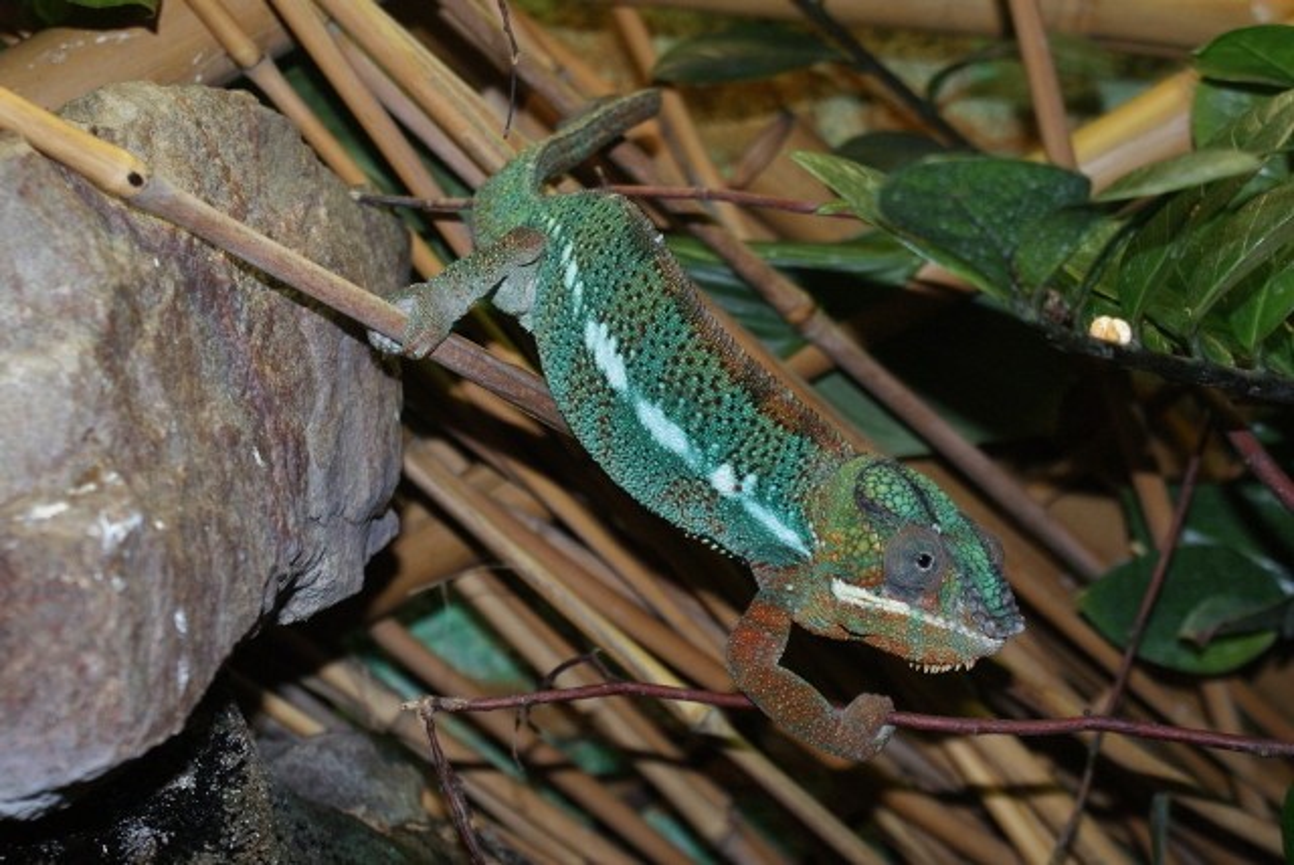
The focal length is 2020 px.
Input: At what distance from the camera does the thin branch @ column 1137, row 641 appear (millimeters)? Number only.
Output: 668
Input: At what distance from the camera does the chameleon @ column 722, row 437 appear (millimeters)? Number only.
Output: 529
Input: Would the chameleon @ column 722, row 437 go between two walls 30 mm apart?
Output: No.
